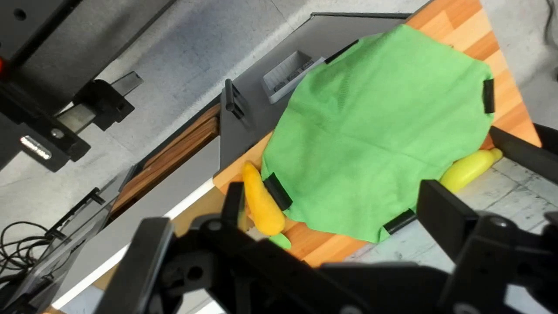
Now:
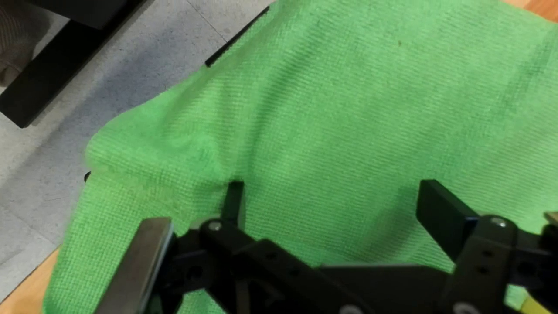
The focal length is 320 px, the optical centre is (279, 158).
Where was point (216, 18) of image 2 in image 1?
out of view
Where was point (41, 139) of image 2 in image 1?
[123, 70]
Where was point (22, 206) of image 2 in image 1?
hidden
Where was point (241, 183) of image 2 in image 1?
on the gripper
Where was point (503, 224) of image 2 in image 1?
on the gripper
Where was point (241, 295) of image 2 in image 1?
on the gripper
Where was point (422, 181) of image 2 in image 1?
on the gripper
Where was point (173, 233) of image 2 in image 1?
on the gripper
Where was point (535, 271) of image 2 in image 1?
on the gripper
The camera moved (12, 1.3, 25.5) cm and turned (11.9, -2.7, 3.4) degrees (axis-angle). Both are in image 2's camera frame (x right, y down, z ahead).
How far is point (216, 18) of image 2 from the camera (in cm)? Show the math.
Same point in image 1: out of view, so can't triangulate
Depth: about 66.3 cm
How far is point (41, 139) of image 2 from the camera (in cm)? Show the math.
Same point in image 1: (123, 70)
Lens distortion: small
Without the rotation = (123, 70) rotated by (-11.9, 2.7, -3.4) degrees = (143, 148)
Disparity in x = 143 - 41 = 102 px
Pixels from centre = 143 - 279 = -136 px
Depth = (focal length * move right - pixels from centre * move ahead) / disparity = (320 * 12 - (-136) * 25.5) / 102 = (3840 - (-3468)) / 102 = 7308 / 102 = 71.6 cm
